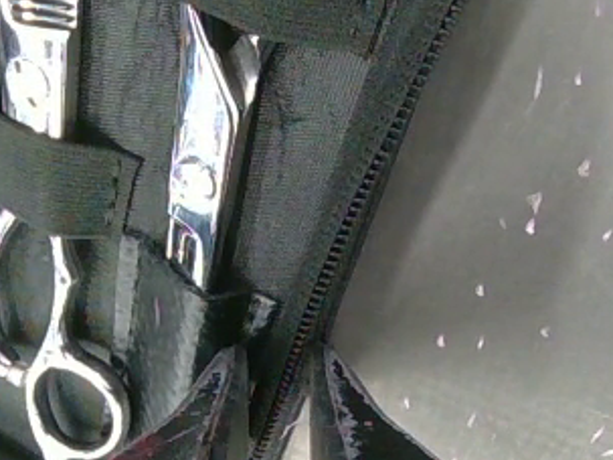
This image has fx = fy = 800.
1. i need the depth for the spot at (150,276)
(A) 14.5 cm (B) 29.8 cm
A
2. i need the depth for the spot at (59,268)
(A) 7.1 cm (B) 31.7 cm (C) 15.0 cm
C
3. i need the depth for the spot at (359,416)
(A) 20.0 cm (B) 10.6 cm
B
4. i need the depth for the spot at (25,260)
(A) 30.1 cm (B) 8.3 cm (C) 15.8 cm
C
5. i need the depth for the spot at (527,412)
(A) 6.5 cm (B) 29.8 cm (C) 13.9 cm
C
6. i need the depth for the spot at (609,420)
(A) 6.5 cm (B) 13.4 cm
B
